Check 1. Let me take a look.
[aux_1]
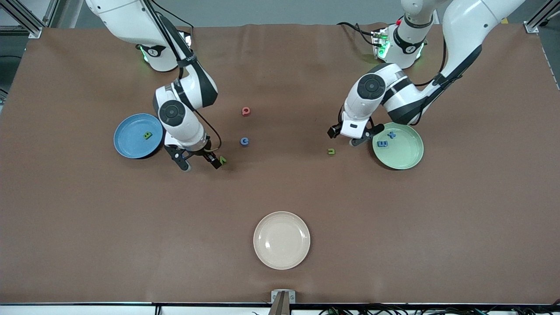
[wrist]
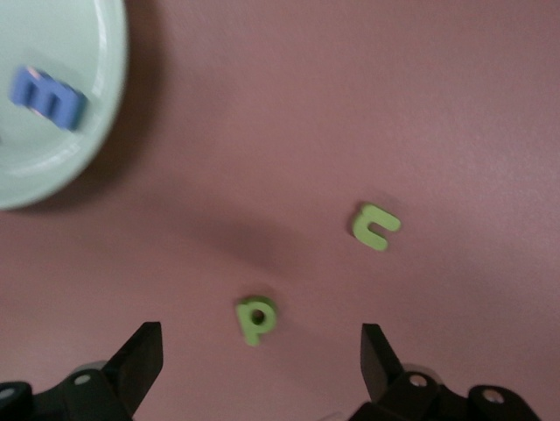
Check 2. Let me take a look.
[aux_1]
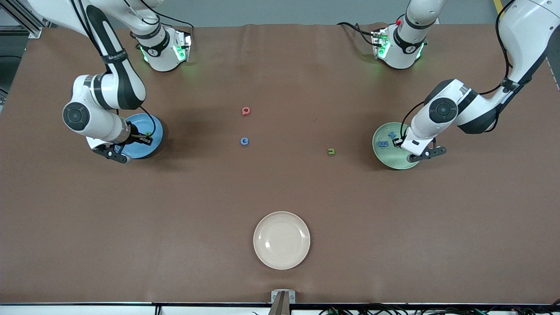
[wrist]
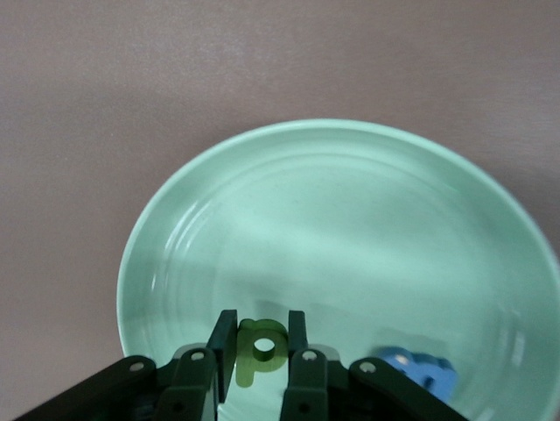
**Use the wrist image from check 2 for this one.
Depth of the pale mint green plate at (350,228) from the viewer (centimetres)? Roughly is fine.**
Along the camera's viewing axis, the pale mint green plate at (350,228) is 16 centimetres out.

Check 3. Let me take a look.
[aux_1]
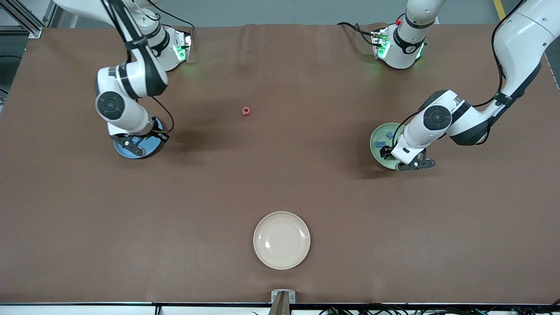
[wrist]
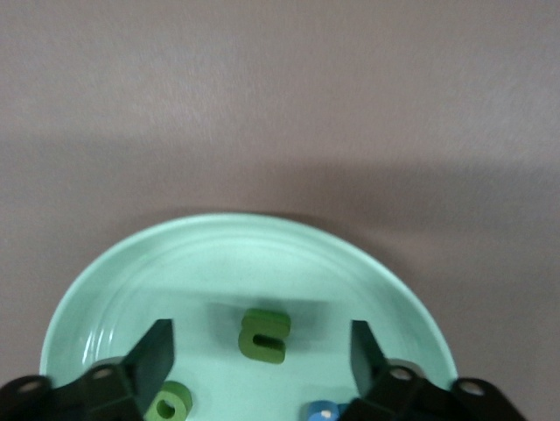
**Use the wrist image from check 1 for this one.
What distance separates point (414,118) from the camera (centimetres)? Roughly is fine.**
Point (414,118) lies at roughly 19 centimetres from the camera.

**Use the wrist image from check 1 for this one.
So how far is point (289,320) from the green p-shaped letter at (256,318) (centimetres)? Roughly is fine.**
The estimated distance from the green p-shaped letter at (256,318) to point (289,320) is 2 centimetres.

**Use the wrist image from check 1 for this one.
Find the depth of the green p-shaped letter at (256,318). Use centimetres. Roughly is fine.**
The green p-shaped letter at (256,318) appears at a camera distance of 23 centimetres.

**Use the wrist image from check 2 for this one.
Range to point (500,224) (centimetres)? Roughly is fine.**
From where the picture was taken, point (500,224) is about 14 centimetres away.

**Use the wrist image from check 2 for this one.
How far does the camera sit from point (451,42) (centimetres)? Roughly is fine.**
Measured from the camera, point (451,42) is 14 centimetres away.

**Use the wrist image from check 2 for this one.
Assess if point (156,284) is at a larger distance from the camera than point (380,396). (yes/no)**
Yes

